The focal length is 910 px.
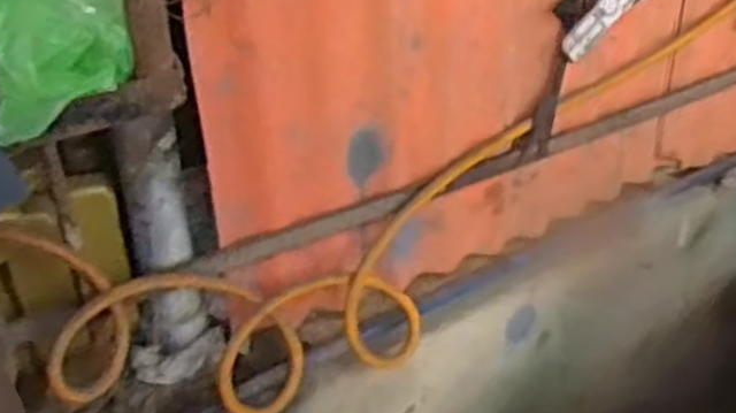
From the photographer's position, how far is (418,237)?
119.3 centimetres

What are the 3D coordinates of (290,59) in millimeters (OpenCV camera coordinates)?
(-81, -156, 979)

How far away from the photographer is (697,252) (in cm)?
144.3

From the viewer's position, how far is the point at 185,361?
3.631 feet

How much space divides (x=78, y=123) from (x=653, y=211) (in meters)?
1.01

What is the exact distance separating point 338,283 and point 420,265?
0.414 feet

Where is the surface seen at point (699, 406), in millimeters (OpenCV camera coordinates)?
(680, 413, 1836)

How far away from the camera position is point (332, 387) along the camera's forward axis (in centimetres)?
114.4

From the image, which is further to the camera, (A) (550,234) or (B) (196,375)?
(A) (550,234)

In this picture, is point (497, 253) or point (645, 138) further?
point (645, 138)

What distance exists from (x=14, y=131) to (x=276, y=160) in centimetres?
55.4

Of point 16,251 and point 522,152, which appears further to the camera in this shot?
point 522,152

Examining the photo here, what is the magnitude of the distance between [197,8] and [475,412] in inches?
29.88

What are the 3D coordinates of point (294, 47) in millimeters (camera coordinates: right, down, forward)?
(-76, -168, 975)

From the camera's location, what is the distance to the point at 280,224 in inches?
42.38

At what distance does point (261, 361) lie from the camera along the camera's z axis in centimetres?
113.3

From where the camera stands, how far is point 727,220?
146.0 centimetres

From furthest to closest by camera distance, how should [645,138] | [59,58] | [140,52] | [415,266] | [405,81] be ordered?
[645,138]
[415,266]
[405,81]
[140,52]
[59,58]

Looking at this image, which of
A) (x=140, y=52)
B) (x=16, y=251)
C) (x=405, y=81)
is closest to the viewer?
(x=140, y=52)

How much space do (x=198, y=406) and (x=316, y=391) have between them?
13.5 cm

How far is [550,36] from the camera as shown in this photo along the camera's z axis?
1.10 metres

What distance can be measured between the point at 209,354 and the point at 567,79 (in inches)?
21.42

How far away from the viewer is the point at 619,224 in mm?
1319
